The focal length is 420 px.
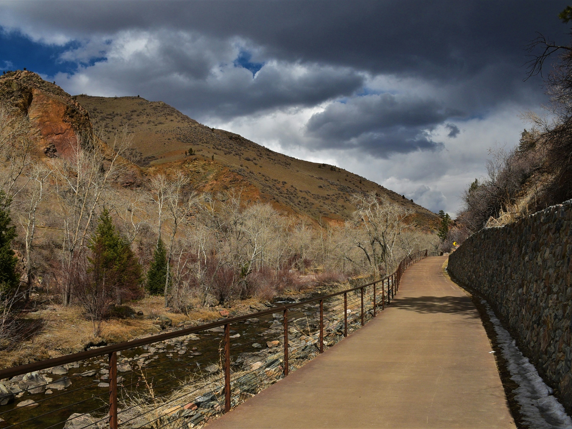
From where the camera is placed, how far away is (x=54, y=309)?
75.5ft

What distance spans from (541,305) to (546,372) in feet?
5.08

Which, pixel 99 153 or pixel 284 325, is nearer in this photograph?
pixel 284 325

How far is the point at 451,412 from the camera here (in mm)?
5330

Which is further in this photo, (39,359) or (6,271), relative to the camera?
(6,271)

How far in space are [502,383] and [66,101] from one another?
215 ft

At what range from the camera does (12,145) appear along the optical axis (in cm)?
3522

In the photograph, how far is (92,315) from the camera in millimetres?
21345

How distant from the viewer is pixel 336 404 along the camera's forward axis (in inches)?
223

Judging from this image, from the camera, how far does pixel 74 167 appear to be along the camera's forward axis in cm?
4247

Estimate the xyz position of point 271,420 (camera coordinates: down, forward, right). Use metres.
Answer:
(2.48, 5.09, -0.17)

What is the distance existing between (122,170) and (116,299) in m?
13.6

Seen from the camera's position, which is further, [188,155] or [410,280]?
[188,155]

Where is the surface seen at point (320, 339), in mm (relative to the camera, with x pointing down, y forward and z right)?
(2645, 8951, 719)

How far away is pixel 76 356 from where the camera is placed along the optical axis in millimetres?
3458

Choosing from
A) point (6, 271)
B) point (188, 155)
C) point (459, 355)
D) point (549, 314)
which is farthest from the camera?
point (188, 155)

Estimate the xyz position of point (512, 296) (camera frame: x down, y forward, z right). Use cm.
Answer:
(219, 1144, 607)

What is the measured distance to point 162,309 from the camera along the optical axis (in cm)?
2676

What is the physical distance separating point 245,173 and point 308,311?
55791mm

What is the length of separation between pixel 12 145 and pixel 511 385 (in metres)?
39.1

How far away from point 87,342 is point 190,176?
5341 centimetres

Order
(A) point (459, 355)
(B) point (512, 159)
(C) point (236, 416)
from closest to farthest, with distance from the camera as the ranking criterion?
(C) point (236, 416) → (A) point (459, 355) → (B) point (512, 159)

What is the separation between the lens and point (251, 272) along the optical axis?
3524 cm
